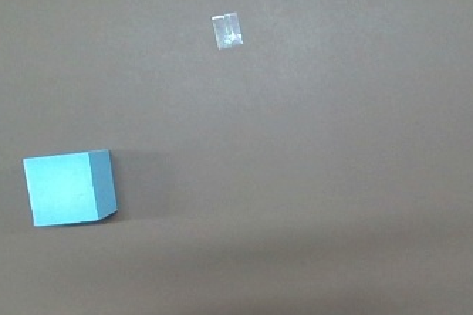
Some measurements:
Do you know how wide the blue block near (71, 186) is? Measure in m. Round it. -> 0.08 m.
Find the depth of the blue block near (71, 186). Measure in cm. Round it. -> 48 cm.
